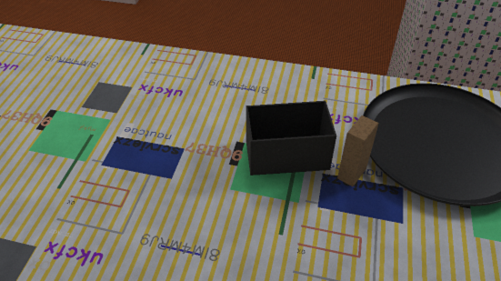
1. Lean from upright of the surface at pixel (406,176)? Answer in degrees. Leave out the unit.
89
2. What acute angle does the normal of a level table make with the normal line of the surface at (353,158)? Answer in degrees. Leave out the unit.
90
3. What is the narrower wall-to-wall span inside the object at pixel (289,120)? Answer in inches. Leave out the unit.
2.6
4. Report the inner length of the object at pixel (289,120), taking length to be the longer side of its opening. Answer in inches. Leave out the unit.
4.5
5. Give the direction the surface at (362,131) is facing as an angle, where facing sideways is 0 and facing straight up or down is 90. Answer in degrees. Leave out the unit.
90
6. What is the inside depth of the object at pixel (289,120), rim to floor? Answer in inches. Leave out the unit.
2.8
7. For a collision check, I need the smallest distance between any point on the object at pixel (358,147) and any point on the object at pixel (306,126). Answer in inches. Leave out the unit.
0.6
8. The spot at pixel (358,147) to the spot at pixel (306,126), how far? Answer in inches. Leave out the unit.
4.9
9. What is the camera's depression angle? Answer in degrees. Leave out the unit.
47
